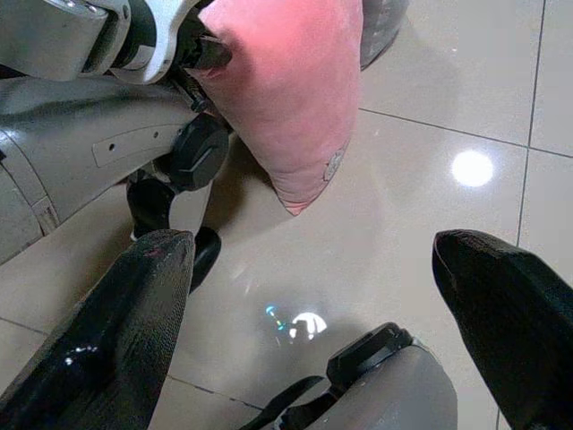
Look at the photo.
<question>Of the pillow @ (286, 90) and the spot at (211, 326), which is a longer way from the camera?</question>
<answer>spot at (211, 326)</answer>
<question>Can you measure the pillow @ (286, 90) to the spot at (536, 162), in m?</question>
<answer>0.519</answer>
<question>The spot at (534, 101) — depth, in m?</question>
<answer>0.684</answer>
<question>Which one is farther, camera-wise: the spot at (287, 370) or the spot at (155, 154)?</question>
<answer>spot at (287, 370)</answer>
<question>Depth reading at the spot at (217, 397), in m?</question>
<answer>0.562</answer>
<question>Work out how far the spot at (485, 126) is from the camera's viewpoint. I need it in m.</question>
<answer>0.671</answer>
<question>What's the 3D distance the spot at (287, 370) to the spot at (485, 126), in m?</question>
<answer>0.556</answer>
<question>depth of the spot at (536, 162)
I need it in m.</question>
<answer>0.645</answer>
